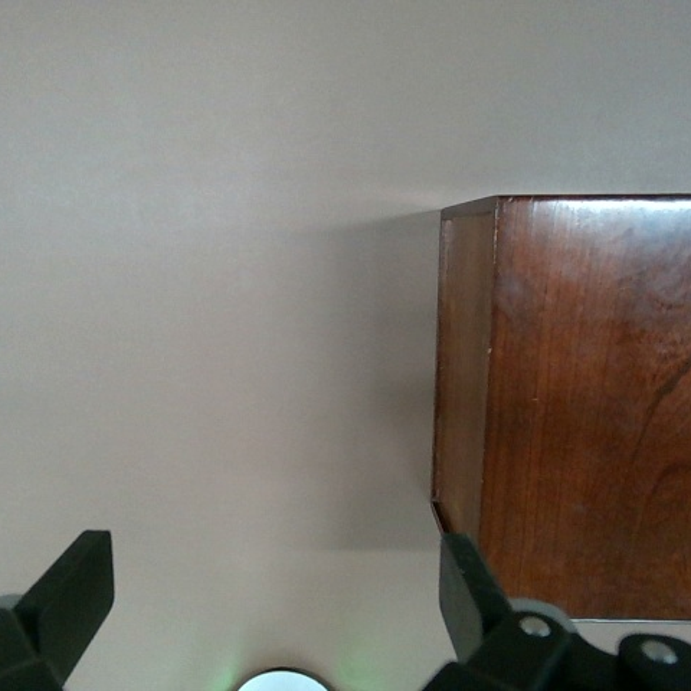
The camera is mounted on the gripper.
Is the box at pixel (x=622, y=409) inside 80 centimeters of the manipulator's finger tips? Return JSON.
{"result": true}
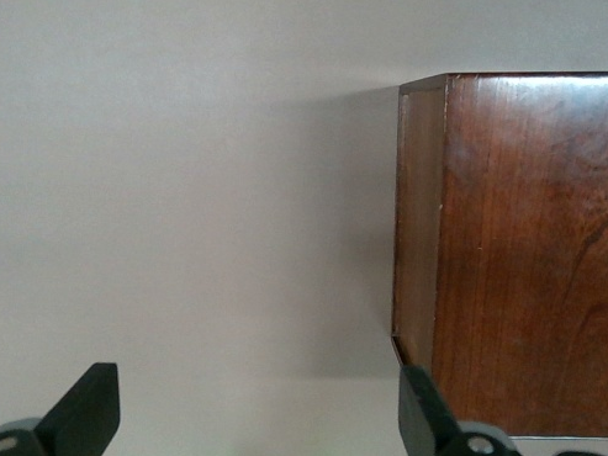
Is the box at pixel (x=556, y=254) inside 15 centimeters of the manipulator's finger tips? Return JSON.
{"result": false}
